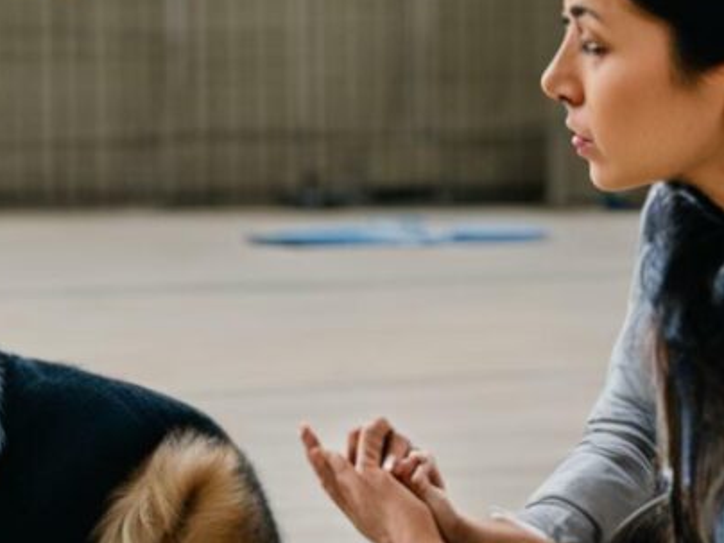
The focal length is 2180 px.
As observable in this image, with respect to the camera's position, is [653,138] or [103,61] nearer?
[653,138]

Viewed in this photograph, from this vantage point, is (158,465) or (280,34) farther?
(280,34)

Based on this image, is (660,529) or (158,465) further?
(158,465)

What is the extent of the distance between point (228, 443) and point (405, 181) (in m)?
12.0

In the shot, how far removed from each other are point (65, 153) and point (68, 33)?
2.58 ft

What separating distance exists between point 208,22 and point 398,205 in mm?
1839

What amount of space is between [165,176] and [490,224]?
8.59 feet

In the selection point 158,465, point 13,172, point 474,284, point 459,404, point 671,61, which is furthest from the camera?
point 13,172

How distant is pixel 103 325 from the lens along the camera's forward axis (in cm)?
770

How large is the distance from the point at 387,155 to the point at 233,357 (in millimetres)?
8340

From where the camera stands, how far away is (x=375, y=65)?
15.2 meters

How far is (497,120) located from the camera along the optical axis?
15565 mm

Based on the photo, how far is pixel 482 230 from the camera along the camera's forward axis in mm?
12298

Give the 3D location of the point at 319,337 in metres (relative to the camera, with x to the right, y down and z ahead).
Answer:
(-0.15, 0.23, 7.56)

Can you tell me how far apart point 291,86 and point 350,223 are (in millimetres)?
2078

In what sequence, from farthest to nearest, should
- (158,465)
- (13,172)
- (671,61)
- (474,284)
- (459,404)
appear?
(13,172) > (474,284) > (459,404) > (158,465) > (671,61)

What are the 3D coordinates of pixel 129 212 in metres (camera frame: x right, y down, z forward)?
(-1.49, -0.38, 14.00)

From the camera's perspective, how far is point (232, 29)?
1469 cm

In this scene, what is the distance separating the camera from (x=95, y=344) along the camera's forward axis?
714 centimetres

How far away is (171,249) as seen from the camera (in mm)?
11008

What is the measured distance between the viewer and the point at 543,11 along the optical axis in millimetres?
15676

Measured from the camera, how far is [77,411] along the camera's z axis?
319cm

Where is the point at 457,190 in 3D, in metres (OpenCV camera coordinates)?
(0.67, -0.57, 15.47)
